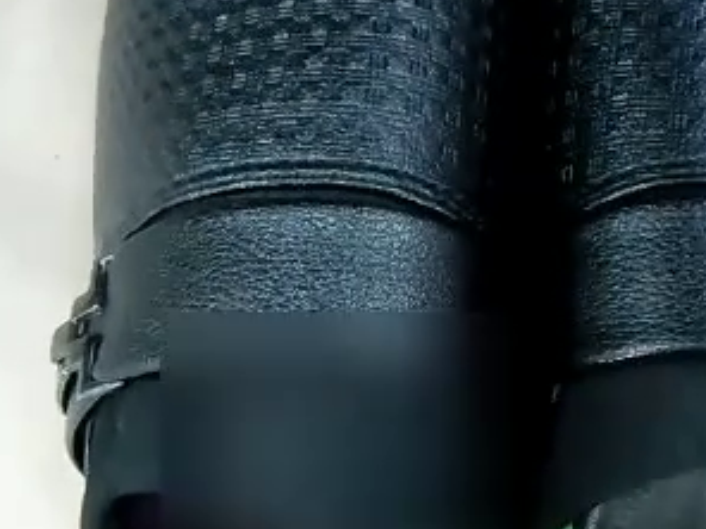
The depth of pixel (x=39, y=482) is 0.223 m.
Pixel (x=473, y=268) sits 0.115 m from the camera.
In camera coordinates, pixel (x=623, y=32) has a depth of 0.119 m.
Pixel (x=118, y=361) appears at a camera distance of 0.117 m.
